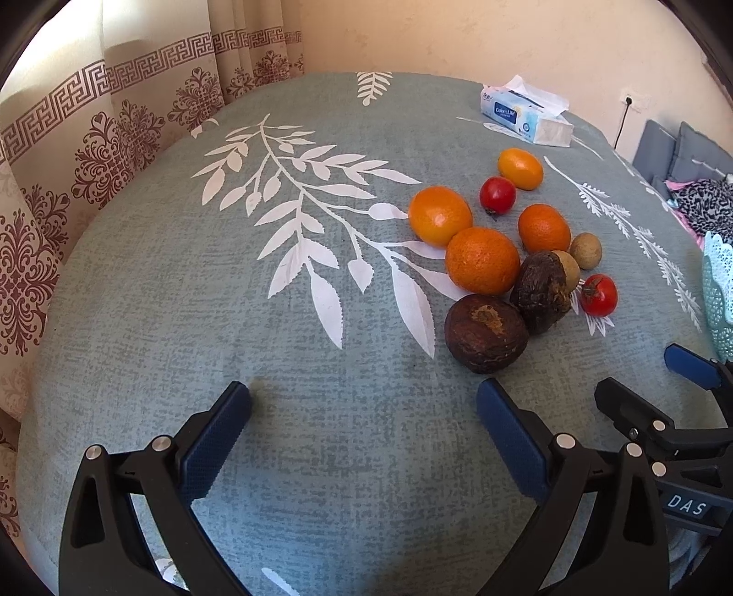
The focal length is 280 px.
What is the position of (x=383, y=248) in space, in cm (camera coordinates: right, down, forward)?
(1.2, -3.2, 16.5)

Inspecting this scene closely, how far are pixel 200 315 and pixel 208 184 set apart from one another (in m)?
0.143

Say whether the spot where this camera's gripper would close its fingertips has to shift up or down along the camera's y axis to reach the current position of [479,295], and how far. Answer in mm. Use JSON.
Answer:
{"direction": "up", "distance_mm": 38}

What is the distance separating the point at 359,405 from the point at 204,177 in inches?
9.56

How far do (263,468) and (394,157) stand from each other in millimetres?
252

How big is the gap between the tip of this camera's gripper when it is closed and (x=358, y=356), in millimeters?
12

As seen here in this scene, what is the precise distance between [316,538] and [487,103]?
0.505 meters

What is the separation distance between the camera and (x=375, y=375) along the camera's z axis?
119 millimetres

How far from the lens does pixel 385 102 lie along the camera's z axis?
13.24 inches

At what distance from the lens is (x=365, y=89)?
367 mm

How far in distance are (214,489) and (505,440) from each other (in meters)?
0.113

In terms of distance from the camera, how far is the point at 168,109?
12.61 inches

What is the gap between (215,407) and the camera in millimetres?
84

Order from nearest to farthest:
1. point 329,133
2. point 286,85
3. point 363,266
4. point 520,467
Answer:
point 520,467 < point 363,266 < point 329,133 < point 286,85

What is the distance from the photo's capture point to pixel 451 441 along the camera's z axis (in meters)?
0.100

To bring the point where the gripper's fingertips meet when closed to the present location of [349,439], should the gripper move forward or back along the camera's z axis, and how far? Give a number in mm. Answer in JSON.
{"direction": "back", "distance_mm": 28}

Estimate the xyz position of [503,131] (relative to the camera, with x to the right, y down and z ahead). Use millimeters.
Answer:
(187, -228, 292)

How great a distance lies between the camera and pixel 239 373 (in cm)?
11.7

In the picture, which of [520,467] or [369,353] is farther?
[369,353]

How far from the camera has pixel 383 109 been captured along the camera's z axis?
0.318m

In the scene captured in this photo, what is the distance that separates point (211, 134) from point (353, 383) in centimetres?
36.4

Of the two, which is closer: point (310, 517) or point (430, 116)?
point (310, 517)

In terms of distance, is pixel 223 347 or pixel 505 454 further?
pixel 223 347

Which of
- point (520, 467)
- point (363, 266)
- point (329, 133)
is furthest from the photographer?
point (329, 133)

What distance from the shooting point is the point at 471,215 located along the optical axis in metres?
0.151

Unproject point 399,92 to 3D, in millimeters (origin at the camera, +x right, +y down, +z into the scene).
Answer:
(58, -338, 359)

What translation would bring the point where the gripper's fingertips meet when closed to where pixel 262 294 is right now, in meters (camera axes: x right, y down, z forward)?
(-0.054, -0.039, 0.015)
